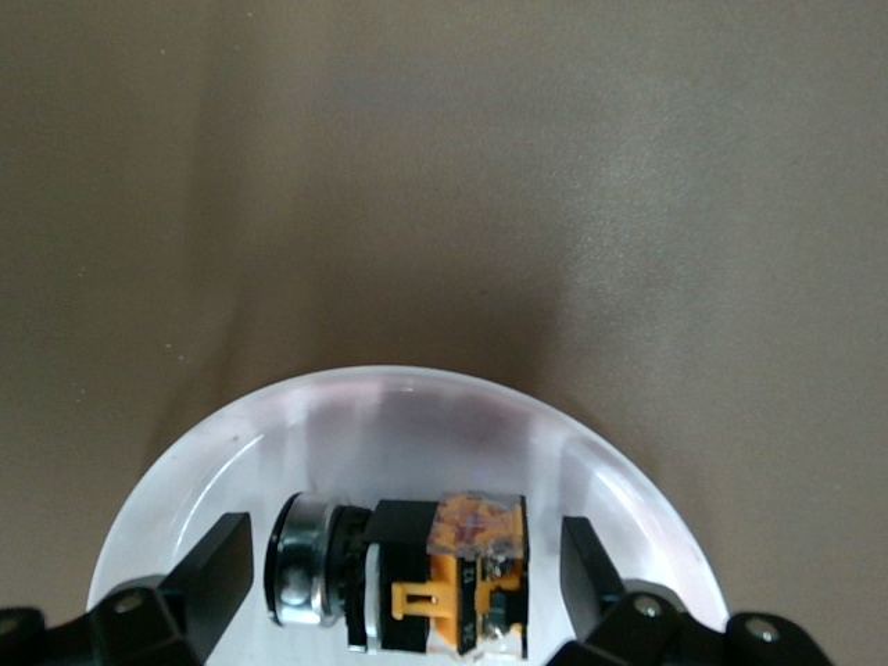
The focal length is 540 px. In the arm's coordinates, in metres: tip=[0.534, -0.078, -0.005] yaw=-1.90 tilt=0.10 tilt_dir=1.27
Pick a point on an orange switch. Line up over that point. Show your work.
Orange switch: pixel (458, 575)
Where the gripper would land: (411, 530)
Gap right in the picture ≈ 0.018 m
Gap up in the picture ≈ 0.007 m, after correcting for the viewing angle (in raw pixels, the point is below the landing spot)
Picture right, in the arm's axes = (cos(yaw), sin(yaw)) = (cos(-1.90), sin(-1.90)) = (-0.323, -0.946)
Picture up, in the arm's axes = (-sin(yaw), cos(yaw)) = (0.946, -0.323)
Move = gap right × picture right + gap up × picture up = 0.018 × (-0.323, -0.946) + 0.007 × (0.946, -0.323) = (0.001, -0.019) m
Target = tip + move = (0.534, -0.078) + (0.001, -0.019) = (0.535, -0.097) m
Distance to move = √(0.001² + (-0.019)²) = 0.019 m
Lined up before moving (within 0.02 m)? 0.019 < 0.02, so yes
